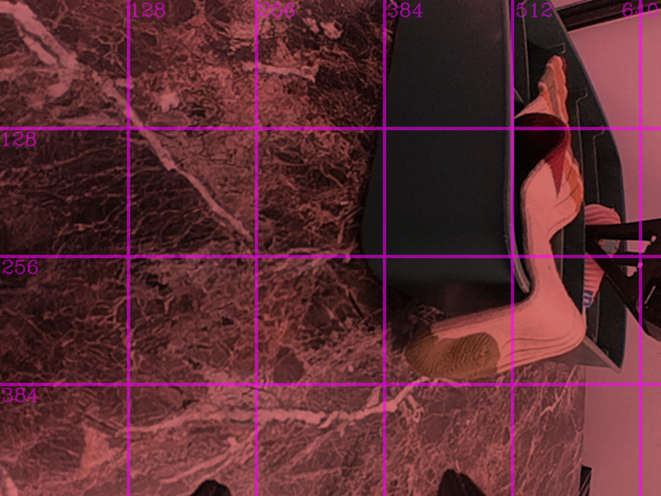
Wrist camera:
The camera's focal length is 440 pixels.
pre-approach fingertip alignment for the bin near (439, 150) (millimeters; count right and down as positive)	[+47, -57]
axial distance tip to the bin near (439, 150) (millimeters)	124
